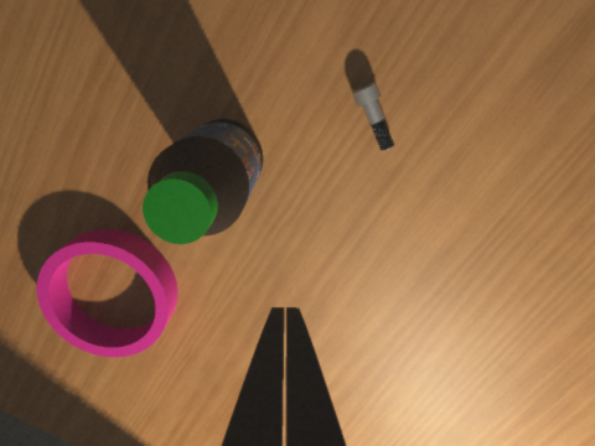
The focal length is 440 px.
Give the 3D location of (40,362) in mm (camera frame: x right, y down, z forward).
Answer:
(-212, 115, 358)

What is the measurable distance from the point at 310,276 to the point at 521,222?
14.9 cm

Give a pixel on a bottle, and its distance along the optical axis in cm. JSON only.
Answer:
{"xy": [202, 181], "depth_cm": 19.2}

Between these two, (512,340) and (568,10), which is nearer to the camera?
(568,10)

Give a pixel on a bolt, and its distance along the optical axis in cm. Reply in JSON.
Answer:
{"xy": [373, 113], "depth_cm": 26.4}

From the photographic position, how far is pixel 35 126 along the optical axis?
0.942 feet

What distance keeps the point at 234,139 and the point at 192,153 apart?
0.041 meters

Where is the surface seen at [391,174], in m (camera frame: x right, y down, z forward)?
(0.062, -0.032, 0.289)

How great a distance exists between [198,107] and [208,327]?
0.167 meters

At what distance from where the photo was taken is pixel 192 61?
0.269 meters

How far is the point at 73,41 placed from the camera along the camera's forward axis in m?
0.267

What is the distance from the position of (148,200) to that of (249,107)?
11.6 centimetres

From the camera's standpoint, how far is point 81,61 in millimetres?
271

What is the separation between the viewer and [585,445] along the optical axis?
365mm

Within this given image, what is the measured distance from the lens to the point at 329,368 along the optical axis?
348 mm

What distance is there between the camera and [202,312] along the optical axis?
334mm

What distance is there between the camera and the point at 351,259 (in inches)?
12.32

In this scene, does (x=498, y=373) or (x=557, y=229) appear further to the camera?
(x=498, y=373)

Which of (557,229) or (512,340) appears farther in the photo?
(512,340)
